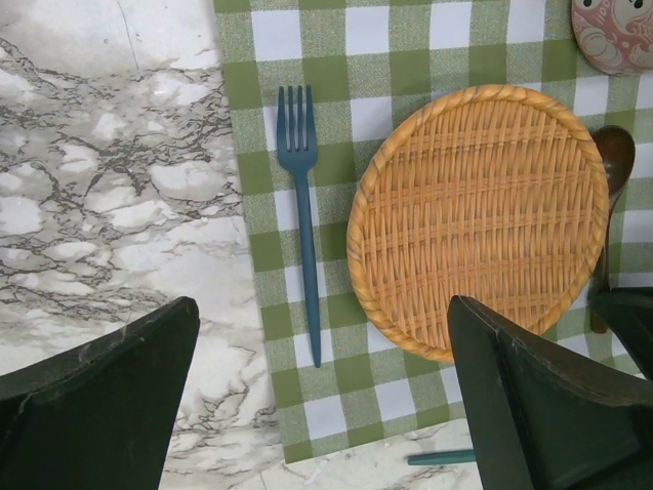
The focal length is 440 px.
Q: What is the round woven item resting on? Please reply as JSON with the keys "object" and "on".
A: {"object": "round woven tray", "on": "checked cloth"}
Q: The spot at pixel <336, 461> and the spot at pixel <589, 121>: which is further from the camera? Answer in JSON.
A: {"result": "spot at pixel <336, 461>"}
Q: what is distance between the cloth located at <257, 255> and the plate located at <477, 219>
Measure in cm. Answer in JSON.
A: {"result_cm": 14.2}
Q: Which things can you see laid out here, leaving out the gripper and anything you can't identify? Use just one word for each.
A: Fork, tray, spoon, cloth
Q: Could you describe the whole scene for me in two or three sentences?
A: A green and white checked cloth lies on a marble-patterned surface, with a teal fork, a round woven tray and a dark spoon on it. A pinkish patterned object is partly visible at the top right, and a teal stick-like piece lies near the bottom. Dark gripper fingers show at the lower edge of the view.
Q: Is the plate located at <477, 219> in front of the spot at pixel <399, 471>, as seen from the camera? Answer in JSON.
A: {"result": true}
